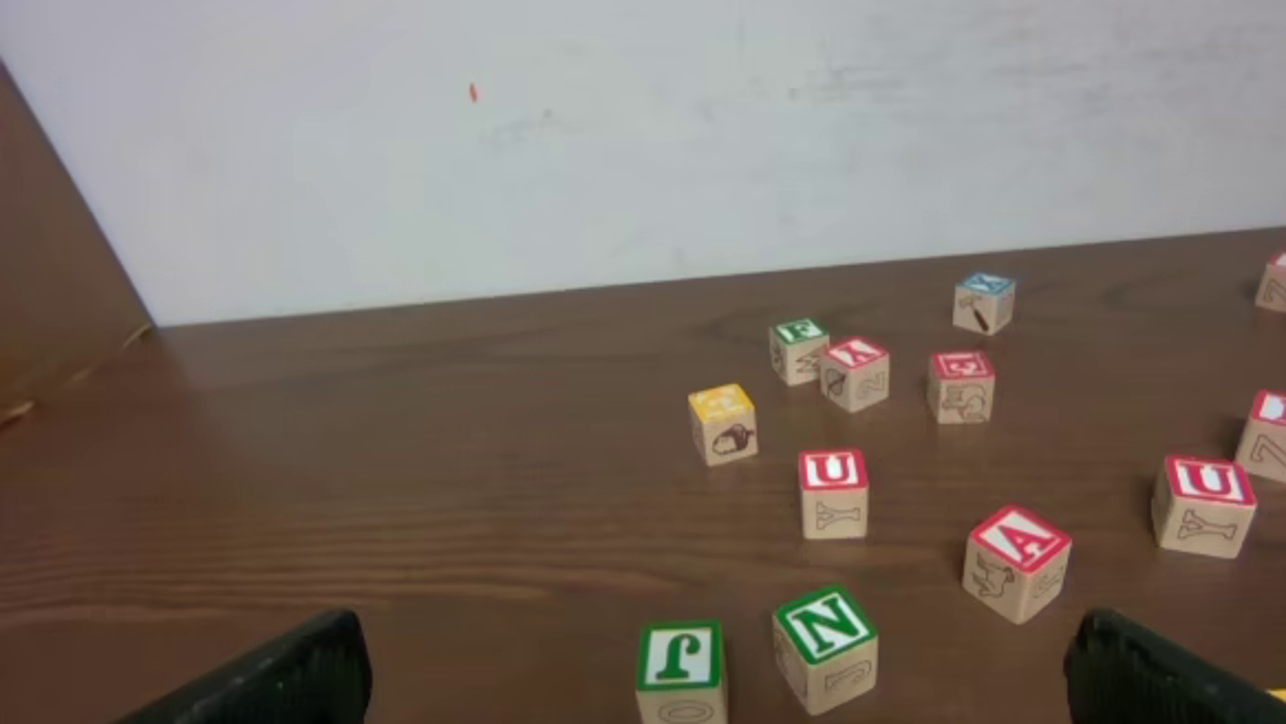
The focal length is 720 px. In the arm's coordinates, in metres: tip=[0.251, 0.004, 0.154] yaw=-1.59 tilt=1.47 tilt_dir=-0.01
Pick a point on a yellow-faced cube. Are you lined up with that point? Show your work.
Yellow-faced cube: at (722, 409)
Where the gripper would land if lowered vertically: below the image
Error right in the image ≈ -0.005 m
Error up in the image ≈ 0.263 m
Image right, in the arm's axes = (cos(yaw), sin(yaw)) = (cos(-1.59), sin(-1.59)) = (-0.019, -1.000)
Image up, in the arm's axes = (-sin(yaw), cos(yaw)) = (1.000, -0.019)
Move = error right * image right + error up * image up = -0.005 * (-0.019, -1.000) + 0.263 * (1.000, -0.019) = (0.263, 0.000) m
Target = tip + move = (0.251, 0.004) + (0.263, 0.000) = (0.514, 0.004) m
Distance to move = sqrt(0.263^2 + 0.000^2) = 0.263 m
Lined up (within 0.02 m)? 0.263 >= 0.02, so no
